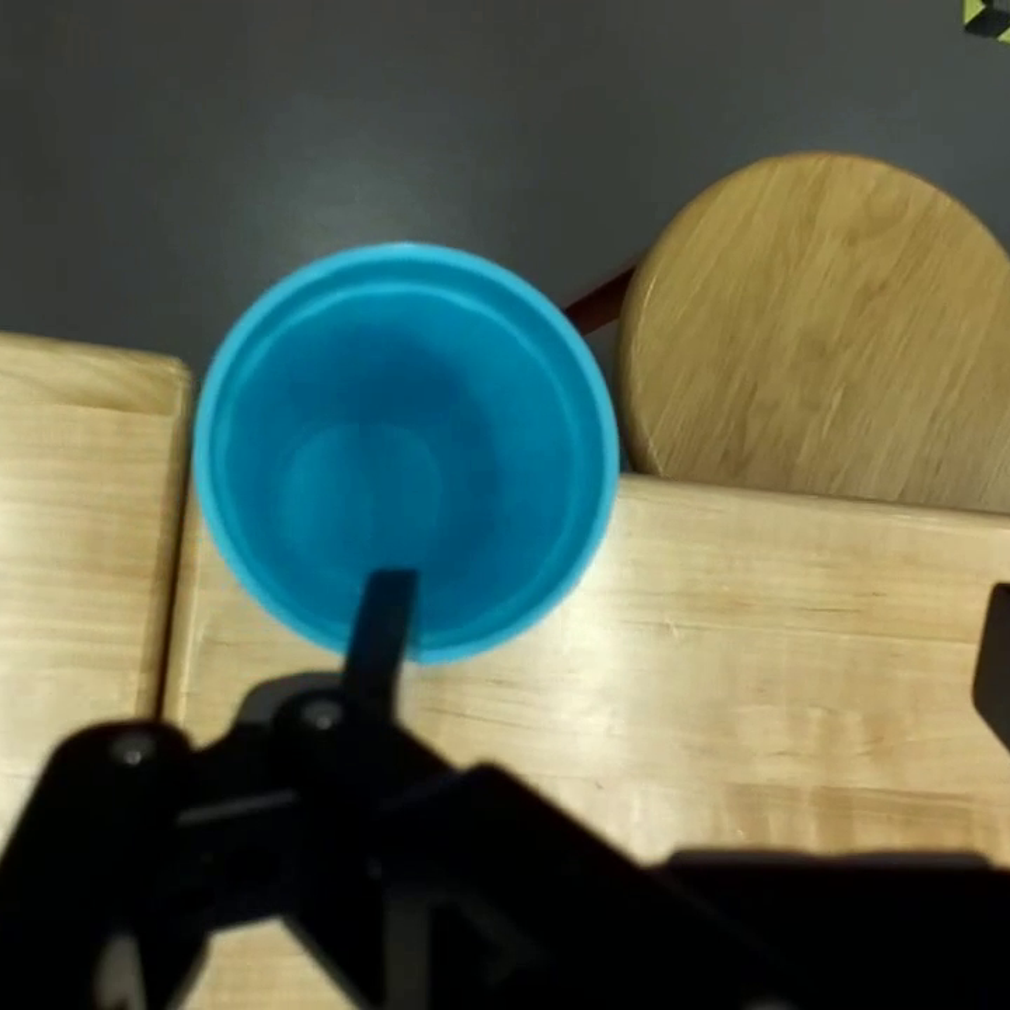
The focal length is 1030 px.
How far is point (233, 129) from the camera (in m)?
1.36
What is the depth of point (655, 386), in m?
0.69
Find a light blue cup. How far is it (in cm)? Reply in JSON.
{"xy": [407, 418], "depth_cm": 28.9}
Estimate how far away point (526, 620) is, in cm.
18.3
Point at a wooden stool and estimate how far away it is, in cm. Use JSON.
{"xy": [831, 352], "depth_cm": 72.2}
